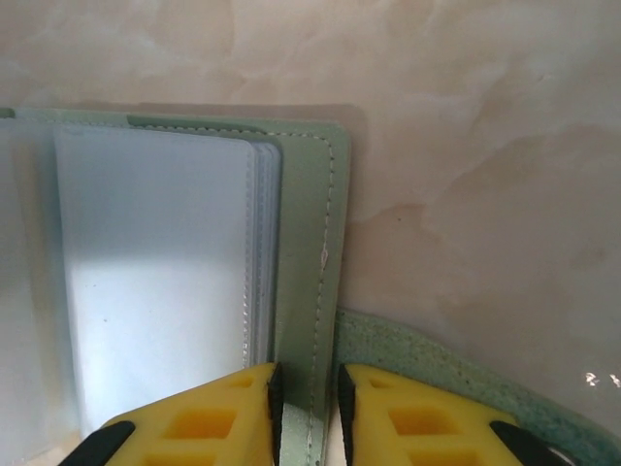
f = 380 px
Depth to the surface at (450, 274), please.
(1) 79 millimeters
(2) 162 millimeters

(1)

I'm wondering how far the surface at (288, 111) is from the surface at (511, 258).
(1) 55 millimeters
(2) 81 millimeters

(1)

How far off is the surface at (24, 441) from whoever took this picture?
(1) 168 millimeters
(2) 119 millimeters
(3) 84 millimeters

(2)

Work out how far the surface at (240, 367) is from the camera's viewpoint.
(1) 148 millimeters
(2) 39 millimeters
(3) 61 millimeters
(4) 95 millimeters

(4)

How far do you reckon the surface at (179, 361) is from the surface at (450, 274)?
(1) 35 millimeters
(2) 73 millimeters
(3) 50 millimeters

(2)

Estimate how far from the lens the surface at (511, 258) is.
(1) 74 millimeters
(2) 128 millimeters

(1)

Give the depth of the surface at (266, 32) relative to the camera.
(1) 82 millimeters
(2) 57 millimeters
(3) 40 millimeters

(1)

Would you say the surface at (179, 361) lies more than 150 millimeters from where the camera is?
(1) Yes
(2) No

(2)

